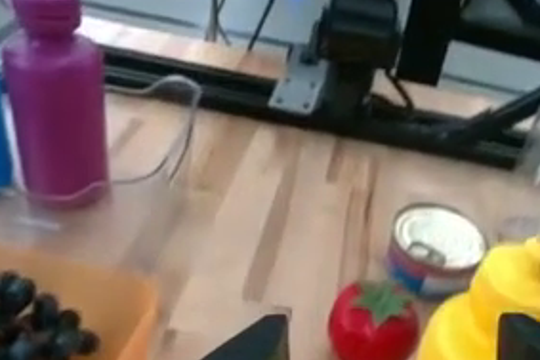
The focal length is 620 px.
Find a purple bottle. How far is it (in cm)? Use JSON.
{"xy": [52, 58], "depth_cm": 46.3}
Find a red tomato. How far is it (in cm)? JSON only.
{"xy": [373, 317], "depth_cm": 42.2}
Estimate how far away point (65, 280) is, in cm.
41.1
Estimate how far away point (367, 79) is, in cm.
68.4
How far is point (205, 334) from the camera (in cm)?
46.1
